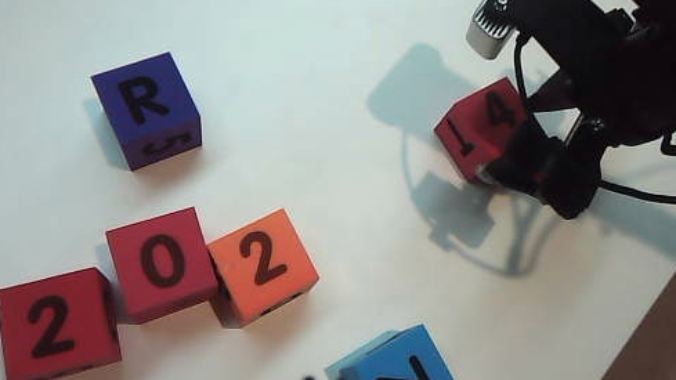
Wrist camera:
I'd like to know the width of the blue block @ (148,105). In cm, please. 5.0 cm
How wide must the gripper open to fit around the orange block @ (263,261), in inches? 2.0 in
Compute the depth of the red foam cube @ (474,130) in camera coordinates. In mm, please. 446 mm
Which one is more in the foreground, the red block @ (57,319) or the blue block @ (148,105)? the red block
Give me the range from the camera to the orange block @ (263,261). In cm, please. 37.7 cm
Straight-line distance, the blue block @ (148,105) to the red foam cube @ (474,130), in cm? 21.9 cm
